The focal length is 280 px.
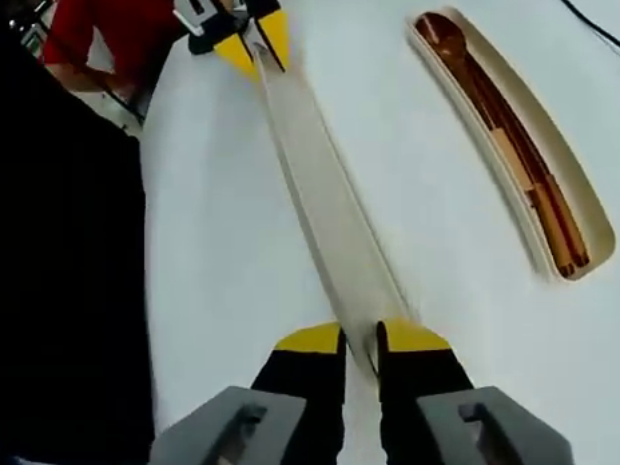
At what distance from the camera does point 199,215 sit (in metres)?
0.215

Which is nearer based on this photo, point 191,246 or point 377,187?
point 377,187

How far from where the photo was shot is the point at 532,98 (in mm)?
126

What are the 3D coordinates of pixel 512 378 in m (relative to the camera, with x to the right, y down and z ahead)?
(0.107, 0.088, 0.112)

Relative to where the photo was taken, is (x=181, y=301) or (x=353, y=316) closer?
(x=353, y=316)

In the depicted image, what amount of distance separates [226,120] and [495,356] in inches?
10.68

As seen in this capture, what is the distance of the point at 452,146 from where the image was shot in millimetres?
159

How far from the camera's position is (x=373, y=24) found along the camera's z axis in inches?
8.42

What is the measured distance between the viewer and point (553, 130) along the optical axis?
0.117 metres

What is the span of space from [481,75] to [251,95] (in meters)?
0.197

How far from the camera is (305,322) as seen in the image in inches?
6.47

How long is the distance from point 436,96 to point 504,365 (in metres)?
0.184

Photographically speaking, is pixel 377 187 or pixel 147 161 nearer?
pixel 377 187

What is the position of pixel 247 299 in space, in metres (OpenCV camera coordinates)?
(-0.042, 0.045, 0.182)

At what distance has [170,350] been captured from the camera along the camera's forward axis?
19.5 centimetres

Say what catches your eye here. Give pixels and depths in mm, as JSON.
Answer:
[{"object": "cutlery case", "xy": [513, 139], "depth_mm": 136}, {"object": "spoon", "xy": [445, 35], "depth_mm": 165}, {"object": "lid", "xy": [321, 199], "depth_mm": 163}]

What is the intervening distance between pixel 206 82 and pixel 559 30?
1.288 ft

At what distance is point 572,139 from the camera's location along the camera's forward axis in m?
0.126
